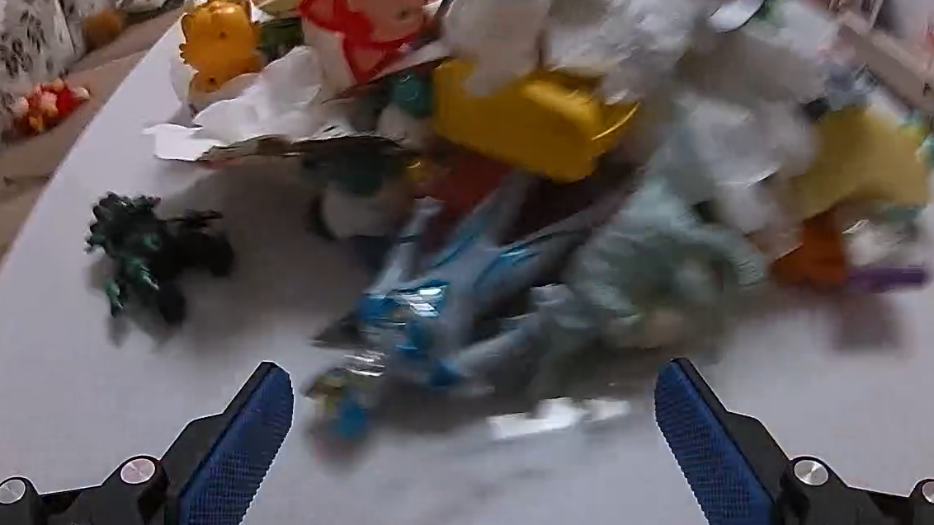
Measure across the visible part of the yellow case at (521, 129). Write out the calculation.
Actual size ≈ 3.8 cm
Edge pixels: (509, 163), (542, 71)
Size in pixels = sqrt((542 - 509)^2 + (163 - 71)^2) = 98 px
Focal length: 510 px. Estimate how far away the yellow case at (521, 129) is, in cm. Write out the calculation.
Distance from the camera = focal length * actual size / size in pixels = 510 * 3.8 / 98 = 19.8 cm
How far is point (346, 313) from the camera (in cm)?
20.5
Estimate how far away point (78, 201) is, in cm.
25.6
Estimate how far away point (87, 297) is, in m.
0.203
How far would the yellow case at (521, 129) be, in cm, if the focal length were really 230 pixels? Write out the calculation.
Distance from the camera = focal length * actual size / size in pixels = 230 * 3.8 / 98 = 8.9 cm
